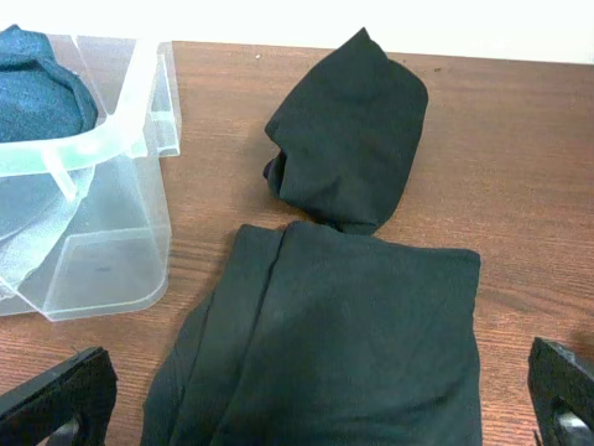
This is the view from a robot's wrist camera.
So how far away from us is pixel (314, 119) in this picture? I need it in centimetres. 30.1
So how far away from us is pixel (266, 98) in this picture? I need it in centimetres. 46.2
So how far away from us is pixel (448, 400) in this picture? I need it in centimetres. 21.2
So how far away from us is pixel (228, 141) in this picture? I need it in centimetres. 40.0
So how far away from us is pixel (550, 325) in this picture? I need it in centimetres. 25.5
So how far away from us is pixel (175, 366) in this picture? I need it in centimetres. 22.5
